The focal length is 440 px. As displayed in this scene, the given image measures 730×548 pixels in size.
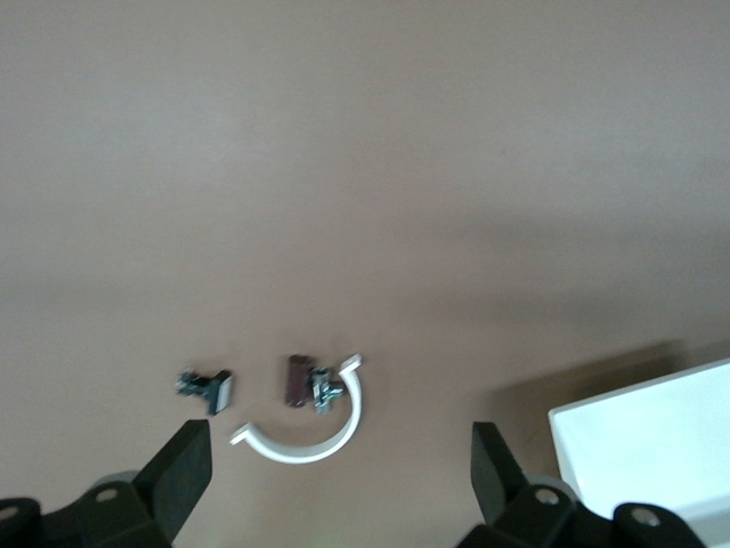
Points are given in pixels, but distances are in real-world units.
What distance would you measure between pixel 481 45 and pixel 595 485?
58.1 centimetres

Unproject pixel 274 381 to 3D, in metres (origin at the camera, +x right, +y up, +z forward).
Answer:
(-0.123, -0.134, 0.574)

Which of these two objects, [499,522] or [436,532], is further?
[436,532]

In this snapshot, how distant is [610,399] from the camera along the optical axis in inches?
21.55

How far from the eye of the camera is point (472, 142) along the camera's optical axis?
0.51 metres

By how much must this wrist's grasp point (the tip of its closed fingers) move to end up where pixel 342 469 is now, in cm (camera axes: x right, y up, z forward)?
(-2.5, -20.1, 44.4)

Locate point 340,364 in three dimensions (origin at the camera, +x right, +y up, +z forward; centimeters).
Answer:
(-3.6, -11.1, 57.2)

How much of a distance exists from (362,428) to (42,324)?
0.42 metres

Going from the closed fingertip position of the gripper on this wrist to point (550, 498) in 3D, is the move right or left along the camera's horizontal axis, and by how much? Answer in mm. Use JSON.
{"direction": "right", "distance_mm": 53}

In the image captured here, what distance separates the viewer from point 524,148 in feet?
1.70

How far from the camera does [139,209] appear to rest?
51.7cm

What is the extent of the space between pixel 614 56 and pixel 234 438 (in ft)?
2.13

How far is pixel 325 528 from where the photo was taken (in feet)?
2.07

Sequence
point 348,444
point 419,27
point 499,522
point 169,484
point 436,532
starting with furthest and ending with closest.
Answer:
point 436,532
point 348,444
point 419,27
point 169,484
point 499,522

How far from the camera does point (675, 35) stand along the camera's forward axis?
0.49 m

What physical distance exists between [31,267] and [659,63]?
77.5cm

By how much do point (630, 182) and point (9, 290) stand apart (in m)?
0.77

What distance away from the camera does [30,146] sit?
496mm

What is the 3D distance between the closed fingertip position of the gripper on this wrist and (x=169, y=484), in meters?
0.06

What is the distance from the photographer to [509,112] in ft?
1.66

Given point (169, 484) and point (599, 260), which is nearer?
point (169, 484)

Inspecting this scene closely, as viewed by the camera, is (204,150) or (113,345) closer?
(204,150)

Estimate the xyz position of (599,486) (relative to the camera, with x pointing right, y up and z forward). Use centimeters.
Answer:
(31.4, -28.3, 59.7)

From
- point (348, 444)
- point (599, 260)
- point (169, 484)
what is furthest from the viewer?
point (348, 444)

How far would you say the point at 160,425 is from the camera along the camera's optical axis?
583mm

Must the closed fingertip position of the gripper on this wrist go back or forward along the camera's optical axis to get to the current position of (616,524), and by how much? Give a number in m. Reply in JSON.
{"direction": "back", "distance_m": 0.068}

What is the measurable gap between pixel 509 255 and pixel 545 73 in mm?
211
